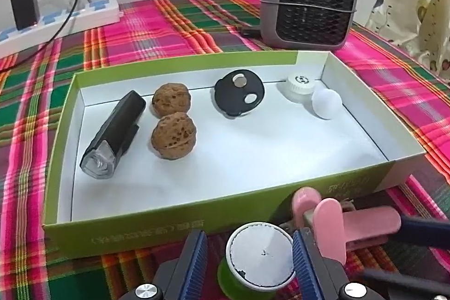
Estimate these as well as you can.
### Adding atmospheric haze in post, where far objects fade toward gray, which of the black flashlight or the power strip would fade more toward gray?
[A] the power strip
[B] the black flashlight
A

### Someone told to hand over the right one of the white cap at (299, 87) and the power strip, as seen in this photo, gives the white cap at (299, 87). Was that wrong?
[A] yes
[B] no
B

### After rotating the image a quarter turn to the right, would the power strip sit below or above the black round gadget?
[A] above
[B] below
A

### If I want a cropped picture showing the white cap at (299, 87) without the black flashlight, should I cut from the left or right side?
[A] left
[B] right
A

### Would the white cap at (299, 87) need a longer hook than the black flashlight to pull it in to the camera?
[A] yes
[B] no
A

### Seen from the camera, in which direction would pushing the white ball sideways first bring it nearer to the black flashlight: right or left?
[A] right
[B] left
B

